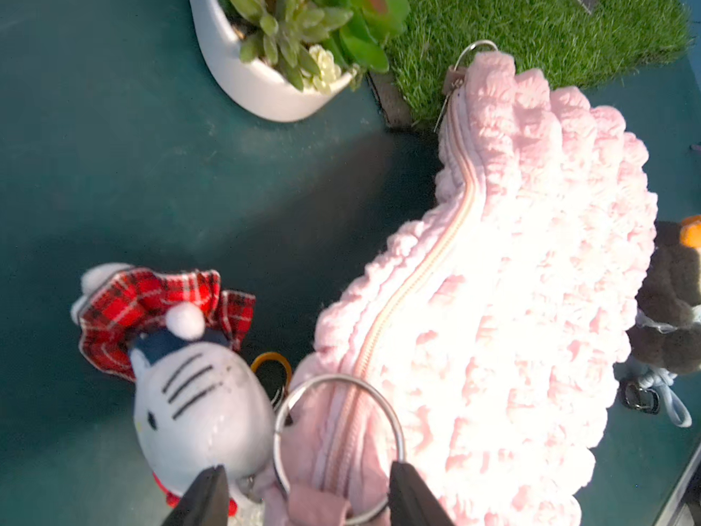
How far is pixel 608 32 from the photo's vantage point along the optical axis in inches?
14.49

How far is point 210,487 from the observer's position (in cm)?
8.0

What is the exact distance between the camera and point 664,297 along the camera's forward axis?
0.27 m

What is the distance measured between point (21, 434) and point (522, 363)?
0.664 ft

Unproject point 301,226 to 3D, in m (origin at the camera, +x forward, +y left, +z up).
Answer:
(0.187, 0.026, 0.018)

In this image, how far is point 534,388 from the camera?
168 mm

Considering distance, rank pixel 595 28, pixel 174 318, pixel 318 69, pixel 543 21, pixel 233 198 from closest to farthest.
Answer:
pixel 174 318 < pixel 318 69 < pixel 233 198 < pixel 543 21 < pixel 595 28

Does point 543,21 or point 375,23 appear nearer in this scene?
point 375,23

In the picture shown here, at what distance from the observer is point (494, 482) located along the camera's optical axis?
0.15 metres

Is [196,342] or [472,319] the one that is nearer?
[196,342]

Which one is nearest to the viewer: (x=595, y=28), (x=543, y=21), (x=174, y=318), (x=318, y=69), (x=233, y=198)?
(x=174, y=318)

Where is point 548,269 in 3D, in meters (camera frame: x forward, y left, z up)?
(0.180, -0.091, -0.003)

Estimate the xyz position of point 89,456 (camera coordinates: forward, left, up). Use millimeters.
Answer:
(129, 102, -71)

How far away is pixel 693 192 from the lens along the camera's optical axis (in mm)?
440

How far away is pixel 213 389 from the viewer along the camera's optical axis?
10.1 cm

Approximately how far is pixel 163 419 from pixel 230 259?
0.265 ft

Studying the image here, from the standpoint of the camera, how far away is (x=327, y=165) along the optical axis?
0.652 ft

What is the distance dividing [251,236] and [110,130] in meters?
0.07

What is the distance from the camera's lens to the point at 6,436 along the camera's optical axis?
0.384 ft

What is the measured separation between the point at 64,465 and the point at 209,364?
3.22 inches

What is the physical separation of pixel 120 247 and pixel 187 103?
7.0cm

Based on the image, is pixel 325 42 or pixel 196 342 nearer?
pixel 196 342

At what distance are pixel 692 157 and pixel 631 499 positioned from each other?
1.163ft
